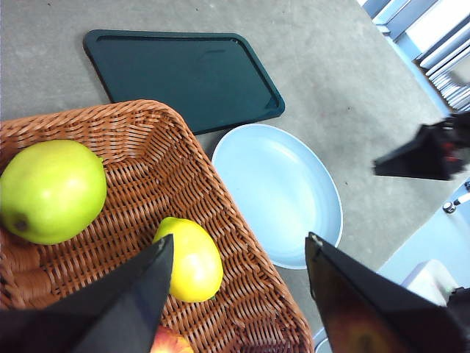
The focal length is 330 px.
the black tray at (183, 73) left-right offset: Left 3 in.
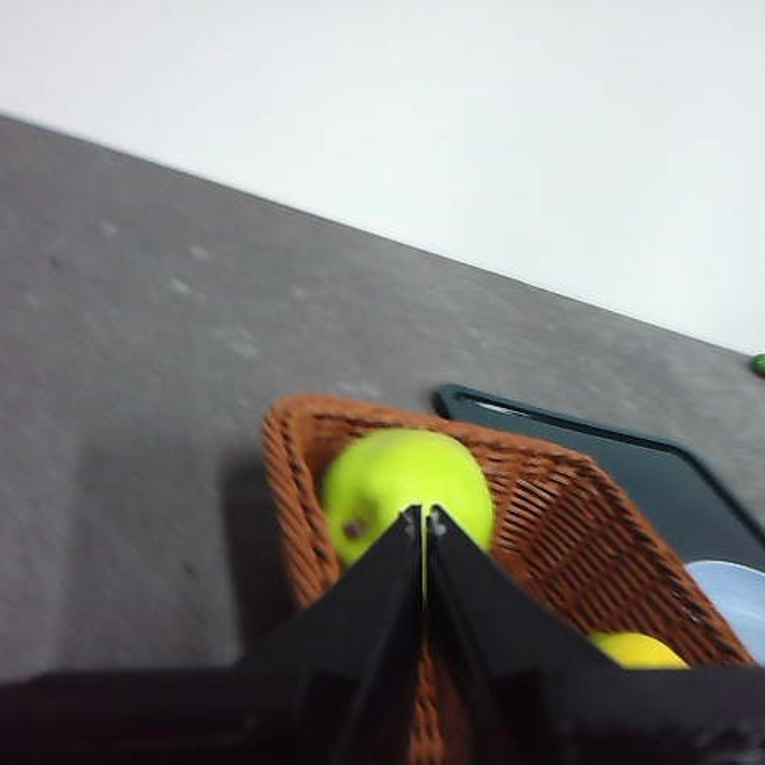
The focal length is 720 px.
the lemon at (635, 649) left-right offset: Right 3 in.
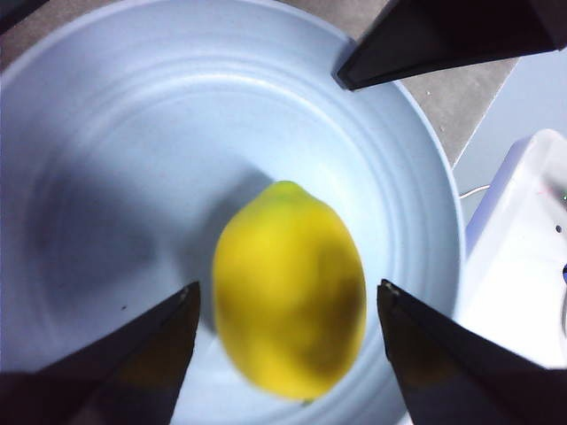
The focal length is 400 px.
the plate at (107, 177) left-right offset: Left 3 in.
